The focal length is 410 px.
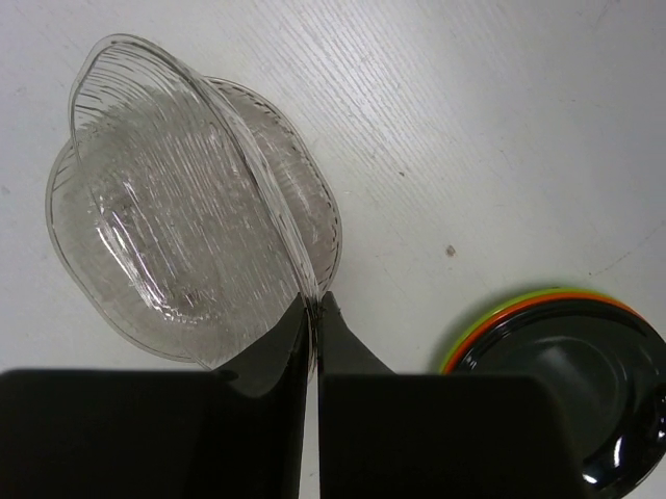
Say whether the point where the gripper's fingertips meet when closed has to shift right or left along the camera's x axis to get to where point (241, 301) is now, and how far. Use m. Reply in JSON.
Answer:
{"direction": "left", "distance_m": 0.040}

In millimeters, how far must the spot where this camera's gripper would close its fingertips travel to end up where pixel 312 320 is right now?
33

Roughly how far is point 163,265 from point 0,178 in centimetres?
10.8

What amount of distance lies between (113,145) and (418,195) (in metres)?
0.16

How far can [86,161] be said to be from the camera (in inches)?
8.13

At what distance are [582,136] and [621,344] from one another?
0.12 meters

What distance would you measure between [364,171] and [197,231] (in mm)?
97

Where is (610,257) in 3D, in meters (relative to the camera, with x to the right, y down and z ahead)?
(0.172, 0.001, 0.250)

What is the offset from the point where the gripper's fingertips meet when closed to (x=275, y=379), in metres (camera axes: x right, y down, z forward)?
(-0.004, 0.005, -0.078)

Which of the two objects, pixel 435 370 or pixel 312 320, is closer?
pixel 312 320

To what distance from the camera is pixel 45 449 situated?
1.17 inches

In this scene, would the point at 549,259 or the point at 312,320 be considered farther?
the point at 549,259

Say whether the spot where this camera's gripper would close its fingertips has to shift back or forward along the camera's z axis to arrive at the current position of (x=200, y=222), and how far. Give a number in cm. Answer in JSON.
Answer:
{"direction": "forward", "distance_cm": 5.0}

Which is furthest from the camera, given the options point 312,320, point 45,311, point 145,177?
point 45,311

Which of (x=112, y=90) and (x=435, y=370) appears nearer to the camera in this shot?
(x=112, y=90)

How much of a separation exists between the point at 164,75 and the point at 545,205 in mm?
220

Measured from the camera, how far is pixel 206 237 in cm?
20.1

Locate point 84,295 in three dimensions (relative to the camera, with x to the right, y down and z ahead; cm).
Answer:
(-14.8, 2.4, 24.1)

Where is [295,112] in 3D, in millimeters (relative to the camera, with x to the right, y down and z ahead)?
(-21, -78, 221)

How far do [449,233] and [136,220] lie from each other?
0.564 feet

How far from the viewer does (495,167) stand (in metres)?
0.23

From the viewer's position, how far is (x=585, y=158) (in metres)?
0.23

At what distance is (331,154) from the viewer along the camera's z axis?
227 millimetres

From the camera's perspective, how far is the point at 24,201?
0.23 m

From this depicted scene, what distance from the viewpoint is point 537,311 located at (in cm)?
23.0

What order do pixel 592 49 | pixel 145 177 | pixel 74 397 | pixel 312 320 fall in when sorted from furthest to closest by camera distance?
pixel 592 49
pixel 145 177
pixel 312 320
pixel 74 397

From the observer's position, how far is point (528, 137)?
0.753 feet
